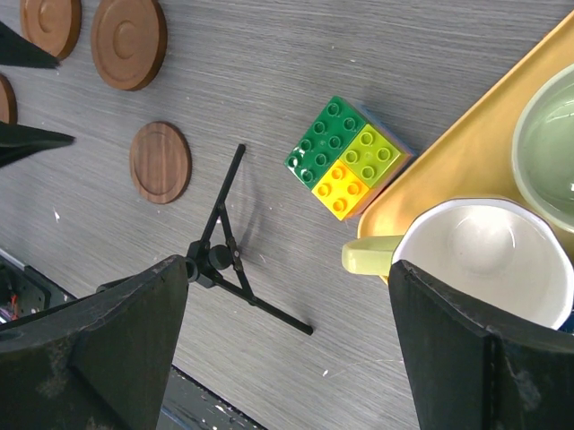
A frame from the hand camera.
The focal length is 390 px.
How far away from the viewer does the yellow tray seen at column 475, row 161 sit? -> roughly 0.282 m
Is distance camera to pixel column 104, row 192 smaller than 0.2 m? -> no
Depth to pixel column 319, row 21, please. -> roughly 0.330 m
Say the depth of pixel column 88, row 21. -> roughly 0.466 m
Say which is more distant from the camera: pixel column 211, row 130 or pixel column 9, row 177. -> pixel column 9, row 177
